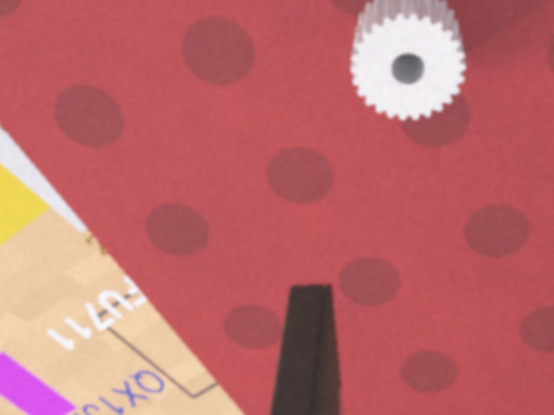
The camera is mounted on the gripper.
### Give me the depth of the gear at x=408, y=70. Answer in a sentence.
Measured from the camera, the gear at x=408, y=70 is 7.4 inches away.

### Can you see whether pixel x=153, y=311 or pixel x=527, y=89 is farther from the camera? Answer in a sentence.
In terms of distance to the camera, between pixel x=153, y=311 and pixel x=527, y=89 the larger belongs to pixel x=153, y=311.

### At what distance from the camera does pixel x=473, y=124 appear? Answer in a sentence.
The camera is separated from pixel x=473, y=124 by 8.2 inches.

